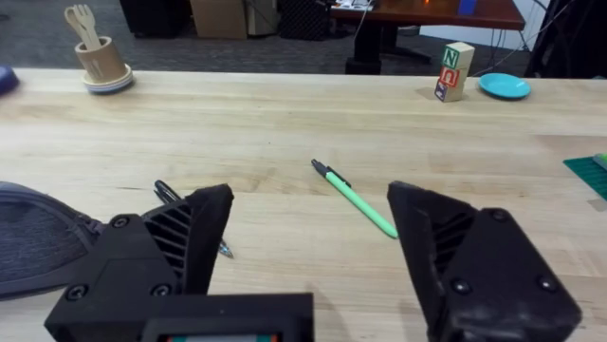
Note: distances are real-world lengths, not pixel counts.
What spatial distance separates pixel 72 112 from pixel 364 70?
1165mm

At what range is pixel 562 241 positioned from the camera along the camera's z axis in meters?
0.351

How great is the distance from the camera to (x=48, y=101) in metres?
0.577

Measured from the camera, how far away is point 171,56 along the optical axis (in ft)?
9.567

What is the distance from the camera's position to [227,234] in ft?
1.187

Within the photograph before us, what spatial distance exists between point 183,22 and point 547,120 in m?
3.625

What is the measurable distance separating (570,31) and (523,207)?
1.572 meters

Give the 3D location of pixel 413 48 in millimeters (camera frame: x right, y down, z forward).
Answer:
(865, -952, 2819)

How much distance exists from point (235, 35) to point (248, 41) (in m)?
0.145

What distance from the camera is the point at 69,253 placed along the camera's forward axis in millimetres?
307

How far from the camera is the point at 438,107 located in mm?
552

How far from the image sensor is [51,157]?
463mm

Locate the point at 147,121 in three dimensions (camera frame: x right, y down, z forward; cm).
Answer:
(-24.3, -6.8, 52.6)

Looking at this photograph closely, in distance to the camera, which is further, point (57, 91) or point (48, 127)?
point (57, 91)

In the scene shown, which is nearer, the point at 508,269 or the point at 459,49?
the point at 508,269

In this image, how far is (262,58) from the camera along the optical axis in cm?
285.5

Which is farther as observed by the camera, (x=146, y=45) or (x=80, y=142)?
(x=146, y=45)

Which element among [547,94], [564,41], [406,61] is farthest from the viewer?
[406,61]

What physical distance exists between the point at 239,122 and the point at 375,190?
9.29 inches

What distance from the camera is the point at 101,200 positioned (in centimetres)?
40.0

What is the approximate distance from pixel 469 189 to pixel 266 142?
266mm

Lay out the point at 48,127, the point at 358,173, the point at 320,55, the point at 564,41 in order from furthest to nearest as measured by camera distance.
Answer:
the point at 320,55
the point at 564,41
the point at 48,127
the point at 358,173

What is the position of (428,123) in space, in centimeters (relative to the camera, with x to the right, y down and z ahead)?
(17.9, -6.3, 51.6)
